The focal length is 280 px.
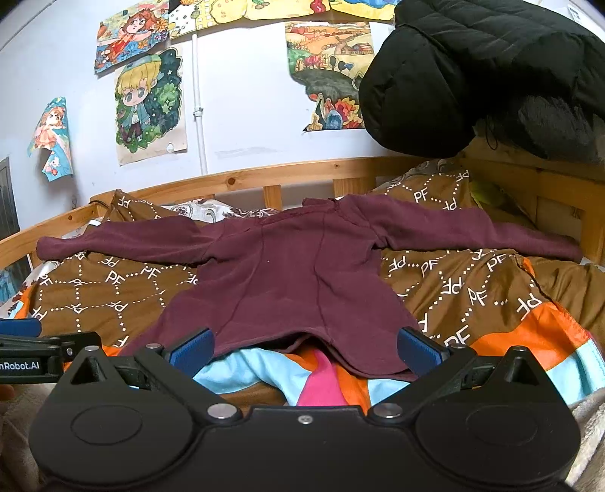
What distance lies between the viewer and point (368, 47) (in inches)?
25.91

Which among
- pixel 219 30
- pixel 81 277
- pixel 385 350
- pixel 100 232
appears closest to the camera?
pixel 385 350

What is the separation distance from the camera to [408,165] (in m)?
0.727

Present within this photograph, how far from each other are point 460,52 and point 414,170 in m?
0.328

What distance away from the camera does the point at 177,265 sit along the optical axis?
53.3cm

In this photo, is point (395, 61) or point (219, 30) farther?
point (219, 30)

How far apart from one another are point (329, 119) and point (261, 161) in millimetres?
235

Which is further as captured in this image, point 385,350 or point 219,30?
point 219,30

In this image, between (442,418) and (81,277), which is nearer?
(442,418)

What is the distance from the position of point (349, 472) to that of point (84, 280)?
55.0cm

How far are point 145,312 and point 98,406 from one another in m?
0.421

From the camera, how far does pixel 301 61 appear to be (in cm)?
67.4

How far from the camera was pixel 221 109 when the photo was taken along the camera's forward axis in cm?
71.9

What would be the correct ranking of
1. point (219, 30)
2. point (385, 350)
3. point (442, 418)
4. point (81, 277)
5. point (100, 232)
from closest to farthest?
point (442, 418) < point (385, 350) < point (81, 277) < point (100, 232) < point (219, 30)

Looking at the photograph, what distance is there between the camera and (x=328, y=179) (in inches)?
29.05

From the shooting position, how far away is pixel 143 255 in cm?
50.7

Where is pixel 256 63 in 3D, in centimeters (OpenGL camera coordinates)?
(-14.4, 58.0, -67.2)

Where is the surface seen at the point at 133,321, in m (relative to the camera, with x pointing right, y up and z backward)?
(-0.268, -0.093, -0.375)

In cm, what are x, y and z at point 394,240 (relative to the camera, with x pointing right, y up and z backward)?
(15.9, 3.7, -49.1)

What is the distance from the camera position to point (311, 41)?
64.9cm

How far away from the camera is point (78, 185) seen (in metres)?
0.759

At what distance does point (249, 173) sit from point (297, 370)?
23.95 inches

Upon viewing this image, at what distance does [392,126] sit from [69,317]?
2.164ft
